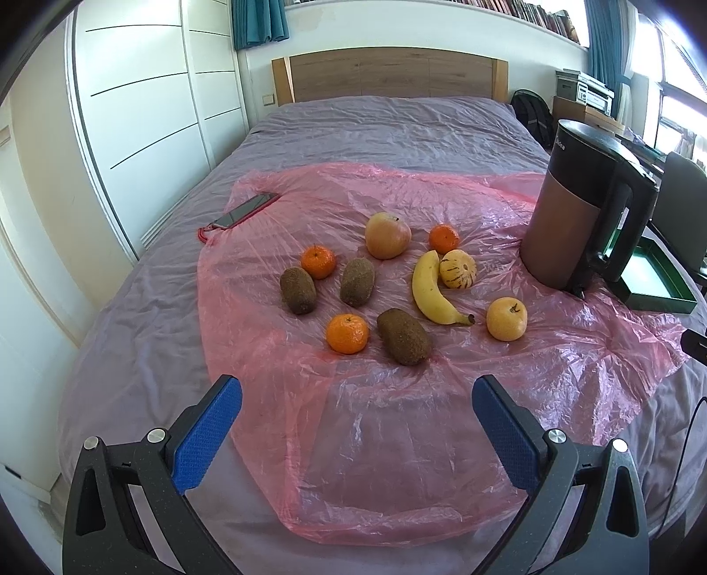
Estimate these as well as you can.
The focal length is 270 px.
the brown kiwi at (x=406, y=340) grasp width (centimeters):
4.4
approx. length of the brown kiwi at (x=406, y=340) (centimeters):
6.6
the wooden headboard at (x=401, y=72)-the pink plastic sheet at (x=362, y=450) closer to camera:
pink plastic sheet
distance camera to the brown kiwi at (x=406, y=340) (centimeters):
26.4
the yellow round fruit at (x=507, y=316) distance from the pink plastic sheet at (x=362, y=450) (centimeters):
20.3
